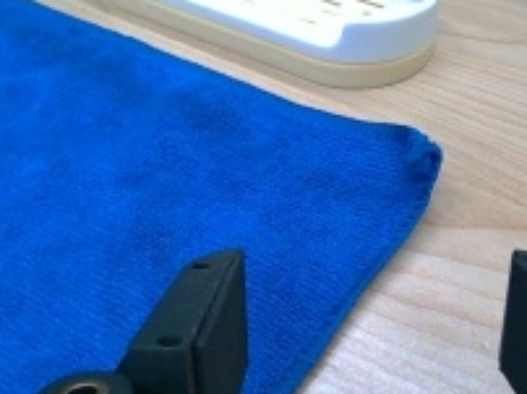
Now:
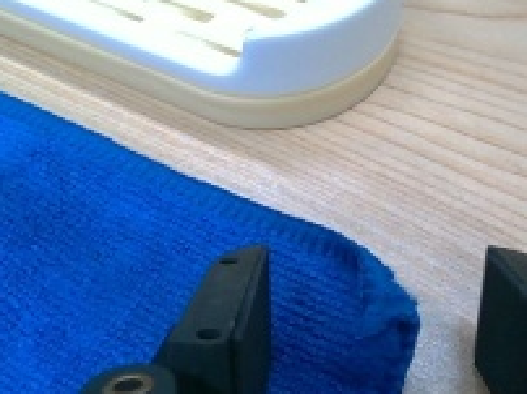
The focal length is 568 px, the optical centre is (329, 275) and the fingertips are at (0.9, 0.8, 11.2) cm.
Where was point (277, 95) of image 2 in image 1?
[360, 63]
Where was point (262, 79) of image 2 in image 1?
[351, 51]
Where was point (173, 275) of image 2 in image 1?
[292, 149]
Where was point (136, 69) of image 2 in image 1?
[266, 46]
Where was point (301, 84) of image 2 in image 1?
[374, 57]
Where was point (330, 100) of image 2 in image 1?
[391, 71]
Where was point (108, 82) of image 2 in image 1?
[244, 58]
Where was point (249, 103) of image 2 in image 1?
[340, 68]
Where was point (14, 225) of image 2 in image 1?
[195, 117]
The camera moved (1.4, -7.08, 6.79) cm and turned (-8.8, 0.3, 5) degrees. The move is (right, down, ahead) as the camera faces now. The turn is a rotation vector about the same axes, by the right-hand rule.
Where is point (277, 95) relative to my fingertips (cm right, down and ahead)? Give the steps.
Match in image 1: (360, 63)
Lens distortion: small
With the camera's turn undone = (360, 63) rotated by (8.8, -0.3, -5) degrees = (335, -45)
Shift in y = -45 − 95 = -140 px
Pixels from centre = -45 − 275 = -320 px
Depth = (focal length × move down − pixels from centre × move ahead) / shift = (568 × (-7.08) − (-320) × 6.79) / (-140) = (-4021.44 − (-2172.8)) / (-140) = -1848.64 / (-140) = 13.2 cm
Right of the camera = (x − centre x) × depth / focal length = (277 − 329) × 13.2 / 568 = -1.2 cm
Down from the camera = (y − centre y) × depth / focal length = (95 − 275) × 13.2 / 568 = -4.2 cm
Offset = (right, down, depth) − fingertips = (-1.2, -4.2, 13.2) − (0.9, 0.8, 11.2) = (-2.1, -5.0, 2.0) cm
Between the fingers? no
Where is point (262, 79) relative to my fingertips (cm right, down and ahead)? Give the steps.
Match in image 1: (351, 51)
Lens distortion: small
With the camera's turn undone = (351, 51) rotated by (8.8, -0.3, -5) degrees = (324, -58)
Shift in y = -58 − 79 = -137 px
Pixels from centre = -58 − 275 = -333 px
Depth = (focal length × move down − pixels from centre × move ahead) / shift = (568 × (-7.08) − (-333) × 6.79) / (-137) = (-4021.44 − (-2261.07)) / (-137) = -1760.37 / (-137) = 12.8 cm
Right of the camera = (x − centre x) × depth / focal length = (262 − 329) × 12.8 / 568 = -1.5 cm
Down from the camera = (y − centre y) × depth / focal length = (79 − 275) × 12.8 / 568 = -4.4 cm
Offset = (right, down, depth) − fingertips = (-1.5, -4.4, 12.8) − (0.9, 0.8, 11.2) = (-2.4, -5.2, 1.6) cm
Between the fingers? no
